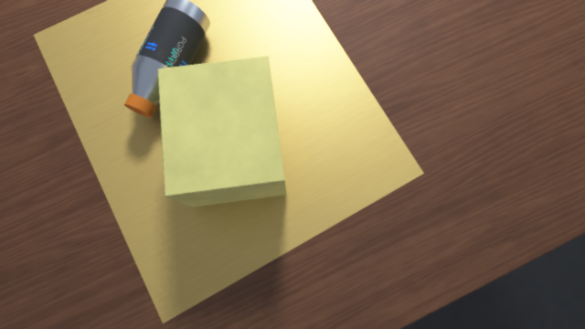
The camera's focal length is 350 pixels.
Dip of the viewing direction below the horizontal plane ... 78°
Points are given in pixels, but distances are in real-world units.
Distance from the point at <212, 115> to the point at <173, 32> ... 128 millimetres
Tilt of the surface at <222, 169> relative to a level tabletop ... 0°
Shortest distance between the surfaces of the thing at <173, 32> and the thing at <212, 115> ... 10 millimetres
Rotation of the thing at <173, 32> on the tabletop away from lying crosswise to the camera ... 69°
